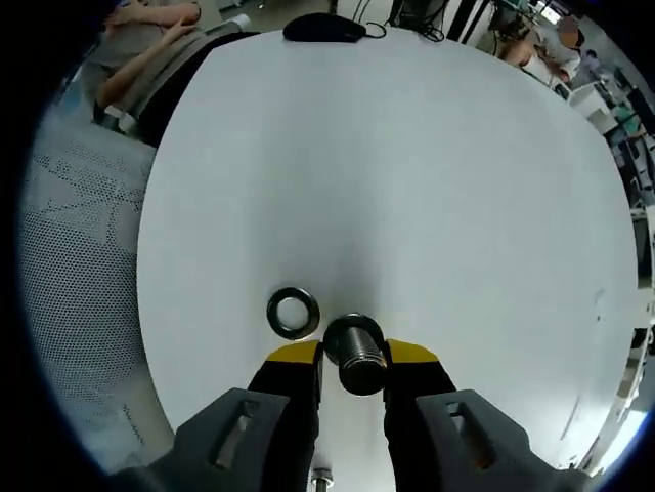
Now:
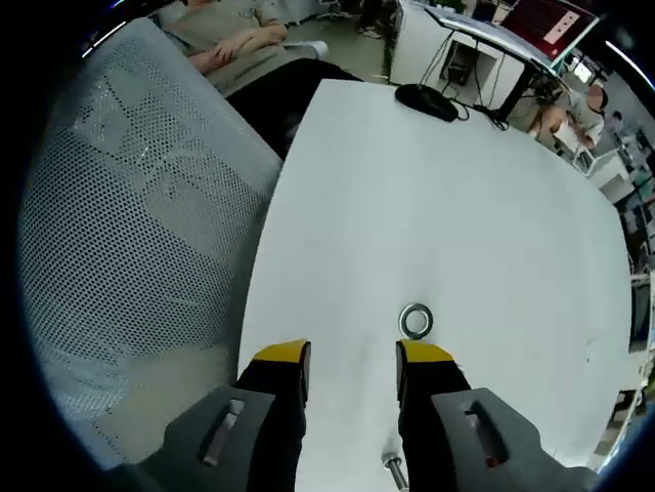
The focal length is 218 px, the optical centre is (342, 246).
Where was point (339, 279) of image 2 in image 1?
[201, 259]
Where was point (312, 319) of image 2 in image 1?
[186, 311]
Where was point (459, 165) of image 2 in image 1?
[364, 81]
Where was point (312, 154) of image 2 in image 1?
[185, 126]
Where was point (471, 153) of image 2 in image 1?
[385, 66]
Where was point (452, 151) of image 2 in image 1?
[356, 68]
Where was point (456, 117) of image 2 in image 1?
[364, 35]
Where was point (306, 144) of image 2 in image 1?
[182, 118]
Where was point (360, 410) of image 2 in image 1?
hidden
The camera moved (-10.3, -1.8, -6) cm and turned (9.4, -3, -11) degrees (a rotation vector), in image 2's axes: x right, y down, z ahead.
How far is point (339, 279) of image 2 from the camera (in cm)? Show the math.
Same point in image 1: (201, 259)
Lens distortion: too large to triangulate
Estimated depth ≈ 20.9 cm
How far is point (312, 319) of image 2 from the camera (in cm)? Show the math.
Same point in image 1: (186, 311)
Lens distortion: too large to triangulate
Estimated depth ≈ 19.6 cm
